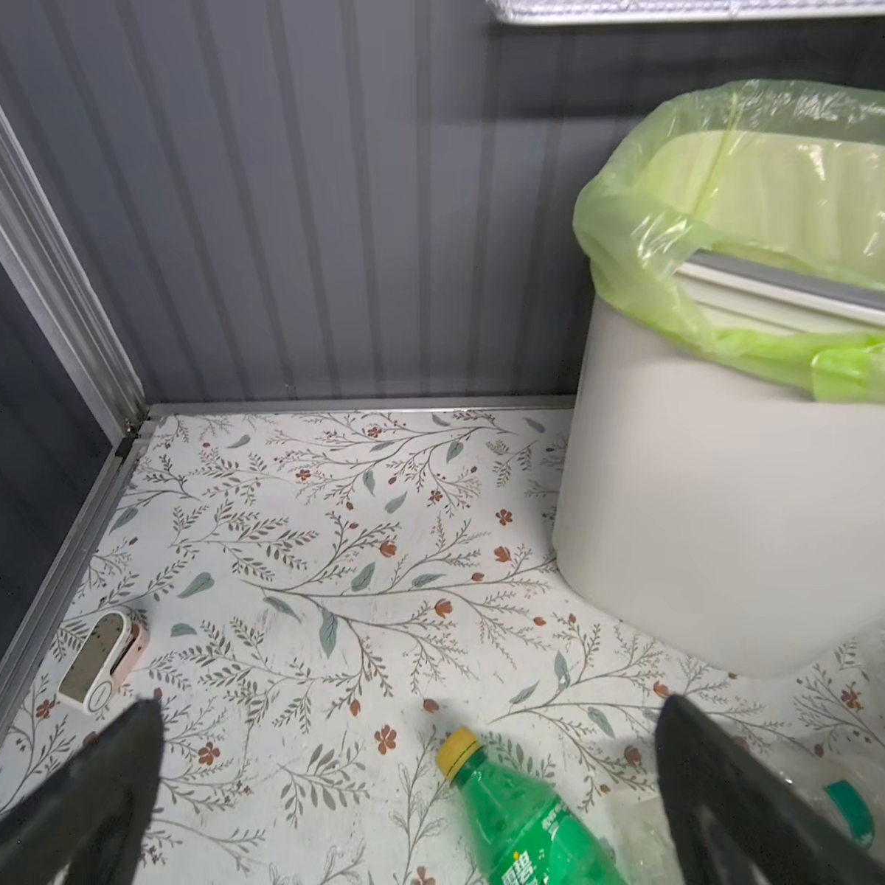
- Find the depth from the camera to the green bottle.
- Around 10.6 inches.
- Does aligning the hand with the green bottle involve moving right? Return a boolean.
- true
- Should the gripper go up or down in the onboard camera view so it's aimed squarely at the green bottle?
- Down, in the camera frame.
